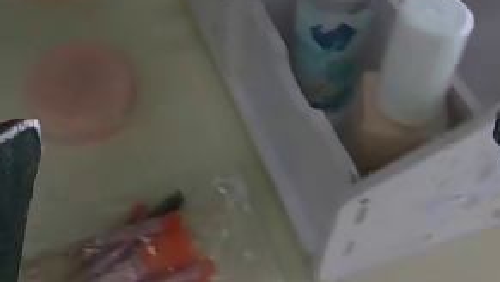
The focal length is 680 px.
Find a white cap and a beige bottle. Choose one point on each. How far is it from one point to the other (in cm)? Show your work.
White cap: at (433, 26), depth ~ 21.6 cm
Beige bottle: at (399, 112), depth ~ 24.0 cm
Difference in the image plane ~ 2.9 cm
Depth difference = 24.0 - 21.6 = 2.4 cm
Distance = sqrt(difference in the image plane**2 + depth difference**2) = sqrt(2.9**2 + 2.4**2) = 3.8 cm
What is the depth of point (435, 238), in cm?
28.8
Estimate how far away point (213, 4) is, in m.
0.32
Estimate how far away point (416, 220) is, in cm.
26.4
